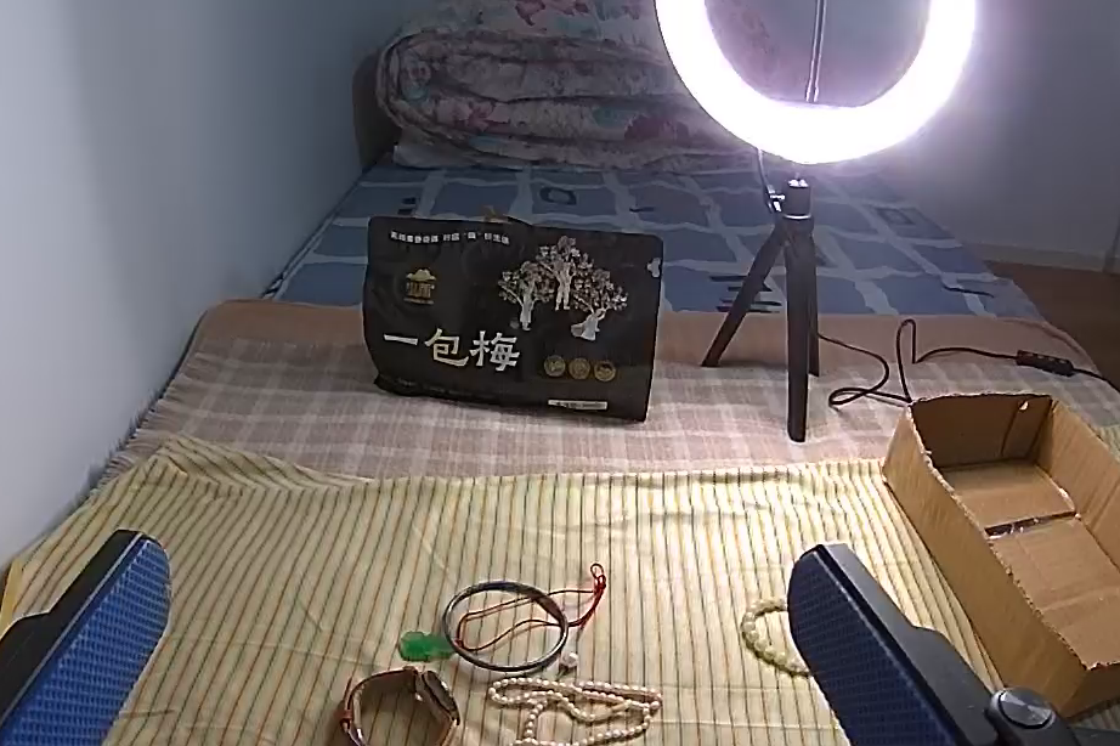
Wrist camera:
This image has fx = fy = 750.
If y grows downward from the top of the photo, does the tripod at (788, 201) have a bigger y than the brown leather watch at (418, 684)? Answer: No.
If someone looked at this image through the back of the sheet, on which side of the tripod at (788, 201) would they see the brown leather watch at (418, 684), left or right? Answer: Right.
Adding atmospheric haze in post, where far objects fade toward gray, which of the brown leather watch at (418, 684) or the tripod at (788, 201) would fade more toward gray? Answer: The tripod.
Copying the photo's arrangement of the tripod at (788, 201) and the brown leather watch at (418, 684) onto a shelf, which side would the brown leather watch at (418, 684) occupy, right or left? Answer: Left.
